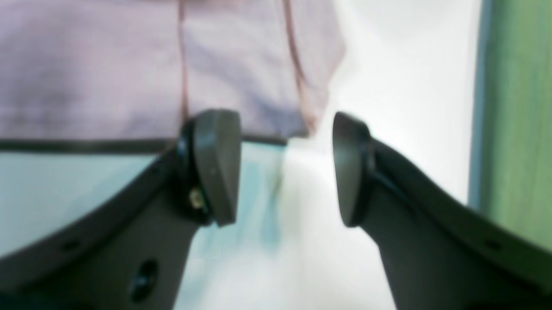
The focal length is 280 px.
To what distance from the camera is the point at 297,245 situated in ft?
0.486

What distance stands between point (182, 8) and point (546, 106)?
0.214 metres

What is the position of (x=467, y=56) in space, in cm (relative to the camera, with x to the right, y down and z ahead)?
(11.0, -5.7, 15.3)

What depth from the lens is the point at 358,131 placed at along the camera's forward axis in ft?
0.288

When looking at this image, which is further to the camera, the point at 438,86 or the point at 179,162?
the point at 438,86

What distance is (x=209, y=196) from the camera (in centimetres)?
8.7

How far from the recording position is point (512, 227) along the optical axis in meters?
0.157

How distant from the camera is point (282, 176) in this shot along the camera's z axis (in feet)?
0.479

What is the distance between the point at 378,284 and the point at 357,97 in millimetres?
105

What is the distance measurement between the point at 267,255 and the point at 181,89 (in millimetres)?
96

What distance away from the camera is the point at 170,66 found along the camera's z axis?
138 millimetres

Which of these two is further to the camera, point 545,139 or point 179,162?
point 545,139

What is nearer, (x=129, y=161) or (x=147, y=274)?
(x=147, y=274)

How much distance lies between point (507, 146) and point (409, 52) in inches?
3.16

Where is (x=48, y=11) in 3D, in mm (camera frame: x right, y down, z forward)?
(-109, -69, 133)

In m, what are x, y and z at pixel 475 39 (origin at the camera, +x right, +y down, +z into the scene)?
(0.115, -0.067, 0.153)

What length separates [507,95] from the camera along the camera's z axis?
0.505 feet

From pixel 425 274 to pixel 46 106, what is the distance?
168 millimetres

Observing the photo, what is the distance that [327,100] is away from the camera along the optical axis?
5.77 inches

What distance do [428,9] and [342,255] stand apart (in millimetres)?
146

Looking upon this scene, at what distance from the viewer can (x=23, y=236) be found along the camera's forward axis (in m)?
0.135
